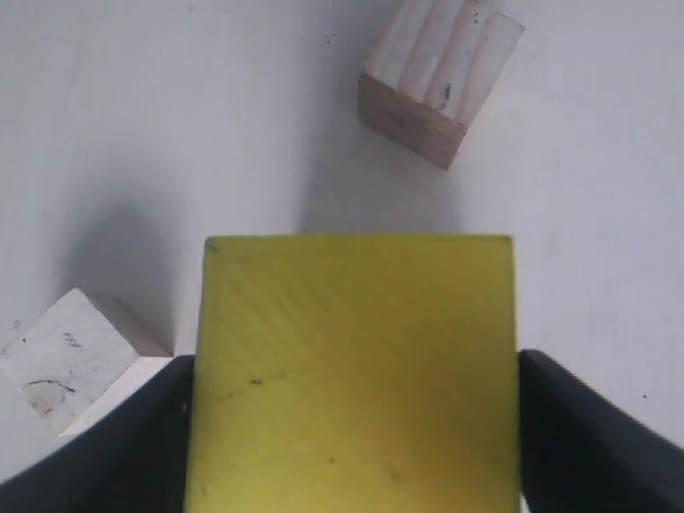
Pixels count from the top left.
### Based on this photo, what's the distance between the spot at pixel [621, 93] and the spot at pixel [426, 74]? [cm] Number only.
11.0

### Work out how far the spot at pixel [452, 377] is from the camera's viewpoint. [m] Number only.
0.102

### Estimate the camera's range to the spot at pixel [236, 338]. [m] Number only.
0.103

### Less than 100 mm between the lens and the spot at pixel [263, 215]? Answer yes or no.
No.

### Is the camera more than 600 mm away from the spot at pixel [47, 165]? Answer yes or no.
No.

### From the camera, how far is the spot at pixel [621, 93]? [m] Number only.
0.270

